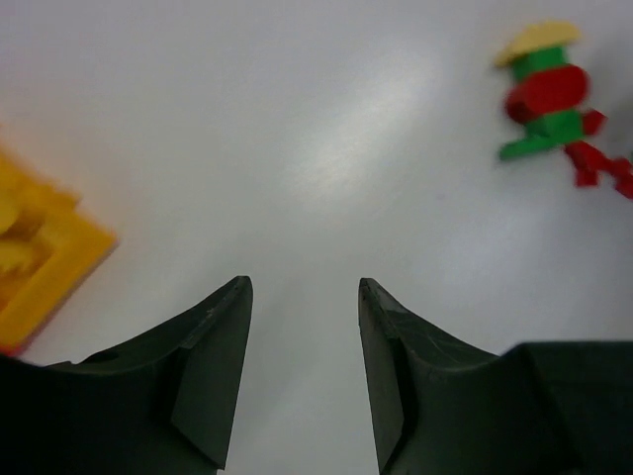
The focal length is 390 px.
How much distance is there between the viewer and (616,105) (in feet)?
1.220

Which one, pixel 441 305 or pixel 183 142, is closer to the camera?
pixel 183 142

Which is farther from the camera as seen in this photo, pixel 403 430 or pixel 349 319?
pixel 349 319

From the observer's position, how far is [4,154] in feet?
1.057

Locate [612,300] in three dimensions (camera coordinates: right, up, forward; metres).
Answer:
(0.295, -0.058, 0.384)

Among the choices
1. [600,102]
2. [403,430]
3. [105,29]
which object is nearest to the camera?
[403,430]

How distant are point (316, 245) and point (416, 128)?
0.143 metres

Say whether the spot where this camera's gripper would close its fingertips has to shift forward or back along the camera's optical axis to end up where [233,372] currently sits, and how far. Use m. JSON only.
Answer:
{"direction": "back", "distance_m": 0.029}

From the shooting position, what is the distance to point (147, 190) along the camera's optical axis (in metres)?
0.341

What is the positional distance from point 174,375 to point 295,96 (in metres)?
0.315

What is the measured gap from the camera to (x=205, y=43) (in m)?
0.337

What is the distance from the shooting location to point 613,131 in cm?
37.3

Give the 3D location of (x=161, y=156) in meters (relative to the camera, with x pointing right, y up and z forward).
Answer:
(-0.139, 0.076, 0.340)

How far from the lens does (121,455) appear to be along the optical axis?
0.060 m

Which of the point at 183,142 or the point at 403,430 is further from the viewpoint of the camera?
the point at 183,142

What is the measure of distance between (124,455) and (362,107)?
0.338 metres

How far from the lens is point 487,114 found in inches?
14.25

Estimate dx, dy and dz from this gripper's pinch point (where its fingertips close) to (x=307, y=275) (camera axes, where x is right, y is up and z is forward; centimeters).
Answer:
(-0.5, -1.4, 20.7)

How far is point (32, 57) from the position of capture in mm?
326

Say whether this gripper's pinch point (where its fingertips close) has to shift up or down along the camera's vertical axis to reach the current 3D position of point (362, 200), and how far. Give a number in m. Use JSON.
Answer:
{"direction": "up", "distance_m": 0.055}

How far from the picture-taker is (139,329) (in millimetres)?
347

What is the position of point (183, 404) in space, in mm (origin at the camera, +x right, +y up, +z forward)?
(-28, -33, 78)

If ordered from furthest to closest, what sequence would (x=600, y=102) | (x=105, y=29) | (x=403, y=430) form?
(x=600, y=102), (x=105, y=29), (x=403, y=430)

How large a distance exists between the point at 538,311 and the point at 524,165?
14.3 cm

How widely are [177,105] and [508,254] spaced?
0.337 m

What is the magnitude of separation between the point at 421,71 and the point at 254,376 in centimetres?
32.1

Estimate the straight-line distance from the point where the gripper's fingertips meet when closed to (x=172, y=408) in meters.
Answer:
0.082
